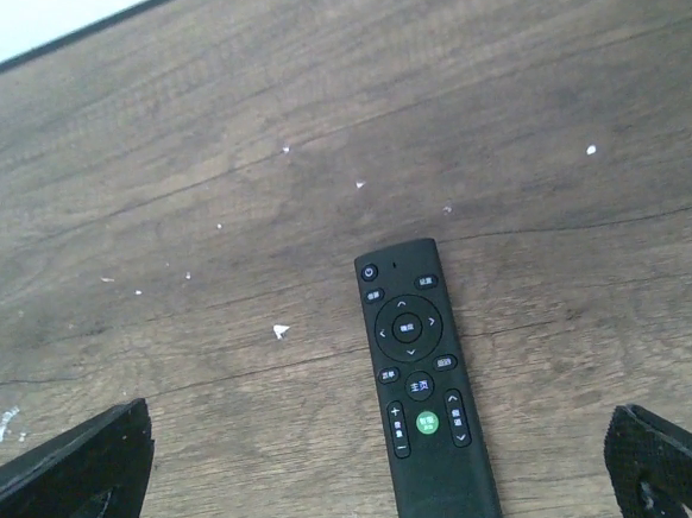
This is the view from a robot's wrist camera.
How far must the end effector travel sideways and vertically to aim directly at the remote control near [447, 499]?
a) right: 0.02 m, then up: 0.08 m
b) right: 0.02 m, then down: 0.08 m
c) left: 0.02 m, then down: 0.08 m
d) left: 0.02 m, then up: 0.08 m
-> b) right: 0.02 m, then down: 0.08 m
Tell me the distance between the camera and the remote control near [447, 499].
a) 0.09 m
b) 0.18 m
c) 0.04 m
-> b) 0.18 m
